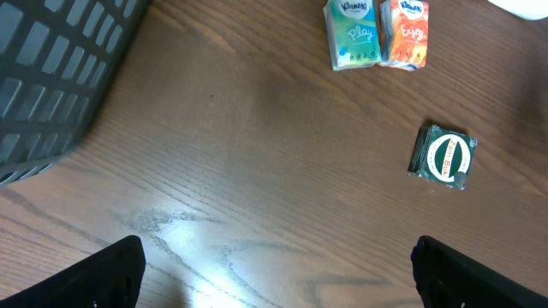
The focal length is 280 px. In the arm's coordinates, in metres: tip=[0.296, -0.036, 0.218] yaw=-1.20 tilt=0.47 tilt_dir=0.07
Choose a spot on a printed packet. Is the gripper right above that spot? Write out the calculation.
Printed packet: at (404, 13)
Where the gripper would land: (246, 181)
Gap right in the picture ≈ 0.168 m
Gap up in the picture ≈ 0.188 m
Picture right, in the arm's axes = (cos(yaw), sin(yaw)) = (cos(-1.20), sin(-1.20)) = (0.362, -0.932)
Picture up, in the arm's axes = (-sin(yaw), cos(yaw)) = (0.932, 0.362)
Move = gap right · picture right + gap up · picture up = 0.168 · (0.362, -0.932) + 0.188 · (0.932, 0.362) = (0.236, -0.089) m
Goal = tip + move = (0.296, -0.036) + (0.236, -0.089) = (0.532, -0.125) m
Distance to move = √(0.236² + (-0.089)²) = 0.252 m
Lined up (within 0.02 m)? 0.252 ≥ 0.02, so no
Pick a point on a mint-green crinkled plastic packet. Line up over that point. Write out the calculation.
Mint-green crinkled plastic packet: at (351, 16)
Where the gripper would land: (246, 181)
Gap right in the picture ≈ 0.111 m
Gap up in the picture ≈ 0.182 m
Picture right, in the arm's axes = (cos(yaw), sin(yaw)) = (cos(-1.20), sin(-1.20)) = (0.362, -0.932)
Picture up, in the arm's axes = (-sin(yaw), cos(yaw)) = (0.932, 0.362)
Move = gap right · picture right + gap up · picture up = 0.111 · (0.362, -0.932) + 0.182 · (0.932, 0.362) = (0.210, -0.038) m
Goal = tip + move = (0.296, -0.036) + (0.210, -0.038) = (0.506, -0.074) m
Distance to move = √(0.210² + (-0.038)²) = 0.213 m
Lined up already (within 0.02 m)? 0.213 ≥ 0.02, so no
